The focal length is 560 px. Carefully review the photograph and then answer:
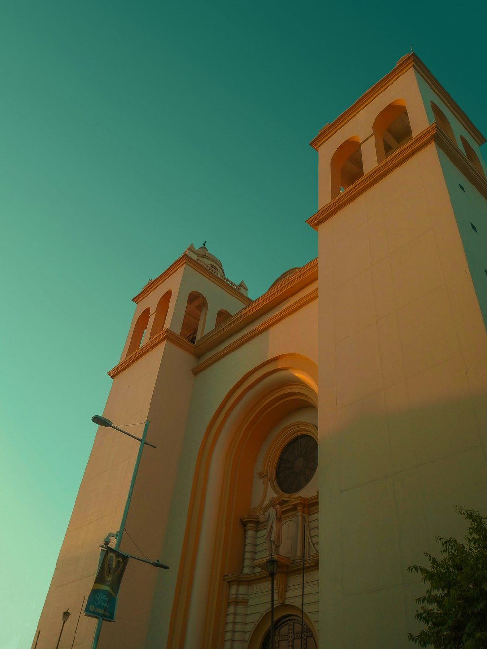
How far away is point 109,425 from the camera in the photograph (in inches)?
451

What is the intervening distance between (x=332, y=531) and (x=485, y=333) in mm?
4016

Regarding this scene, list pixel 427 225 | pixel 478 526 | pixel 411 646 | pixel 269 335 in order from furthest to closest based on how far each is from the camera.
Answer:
pixel 269 335
pixel 427 225
pixel 411 646
pixel 478 526

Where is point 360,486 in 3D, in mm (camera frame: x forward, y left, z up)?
(9188, -1910, -2656)

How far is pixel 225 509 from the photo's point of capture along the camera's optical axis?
1479 cm

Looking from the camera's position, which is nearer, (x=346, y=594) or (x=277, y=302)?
(x=346, y=594)

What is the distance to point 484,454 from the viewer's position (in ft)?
25.6

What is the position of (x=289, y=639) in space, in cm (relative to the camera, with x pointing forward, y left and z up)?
(1193, -97, -671)

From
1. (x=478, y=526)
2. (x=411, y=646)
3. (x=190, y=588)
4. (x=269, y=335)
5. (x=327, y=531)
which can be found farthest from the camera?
(x=269, y=335)

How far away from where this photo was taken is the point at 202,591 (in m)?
13.4

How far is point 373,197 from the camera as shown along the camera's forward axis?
43.2 feet

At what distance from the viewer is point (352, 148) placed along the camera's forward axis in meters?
16.9

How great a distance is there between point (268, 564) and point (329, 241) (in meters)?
7.55

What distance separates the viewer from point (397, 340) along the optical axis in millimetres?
10109

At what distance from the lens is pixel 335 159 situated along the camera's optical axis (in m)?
16.6

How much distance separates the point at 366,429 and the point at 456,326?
7.51ft

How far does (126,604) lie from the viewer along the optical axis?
13406 millimetres

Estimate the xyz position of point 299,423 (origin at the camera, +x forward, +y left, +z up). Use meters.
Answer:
(15.43, -1.53, -2.73)

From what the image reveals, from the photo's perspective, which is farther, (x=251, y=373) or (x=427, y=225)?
(x=251, y=373)

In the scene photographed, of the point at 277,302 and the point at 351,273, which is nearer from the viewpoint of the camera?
the point at 351,273

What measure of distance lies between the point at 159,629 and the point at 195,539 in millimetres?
2169

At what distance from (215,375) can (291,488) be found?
4590 millimetres

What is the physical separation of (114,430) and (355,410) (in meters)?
9.96
